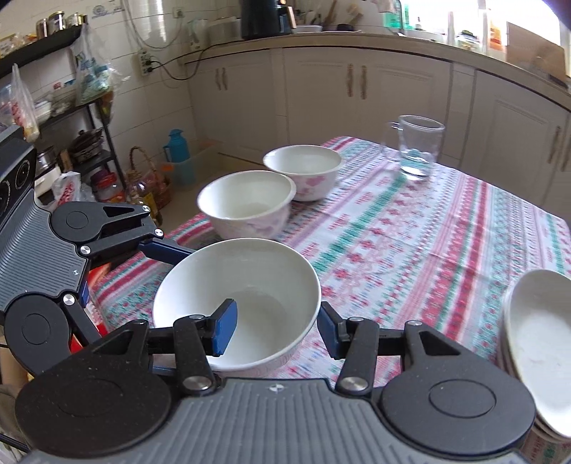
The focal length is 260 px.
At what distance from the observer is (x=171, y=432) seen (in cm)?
3.8

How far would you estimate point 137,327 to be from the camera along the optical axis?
0.086 m

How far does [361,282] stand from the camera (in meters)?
0.253

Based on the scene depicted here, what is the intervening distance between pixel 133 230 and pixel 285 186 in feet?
0.631

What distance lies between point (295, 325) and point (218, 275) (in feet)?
0.210

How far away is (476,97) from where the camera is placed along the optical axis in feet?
1.980

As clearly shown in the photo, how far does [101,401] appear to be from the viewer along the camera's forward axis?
0.137 ft

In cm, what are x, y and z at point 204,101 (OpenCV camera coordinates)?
(-48.0, -95.5, 153.8)

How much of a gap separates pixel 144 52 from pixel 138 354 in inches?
71.12

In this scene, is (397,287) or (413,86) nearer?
(397,287)

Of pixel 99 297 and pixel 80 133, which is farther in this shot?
pixel 80 133

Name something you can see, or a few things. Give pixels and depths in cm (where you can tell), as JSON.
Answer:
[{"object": "metal shelf rack", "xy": [110, 138]}, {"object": "white bowl", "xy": [250, 282], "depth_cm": 18.5}, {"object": "glass mug", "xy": [418, 146]}]

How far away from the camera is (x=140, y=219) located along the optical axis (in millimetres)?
188

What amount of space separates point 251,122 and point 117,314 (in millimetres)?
1384

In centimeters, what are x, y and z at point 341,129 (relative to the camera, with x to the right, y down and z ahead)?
(28.6, -51.0, 106.8)

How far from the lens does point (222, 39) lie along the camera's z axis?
122.8cm

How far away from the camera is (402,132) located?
0.382 m

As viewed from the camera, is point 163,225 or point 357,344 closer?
point 357,344
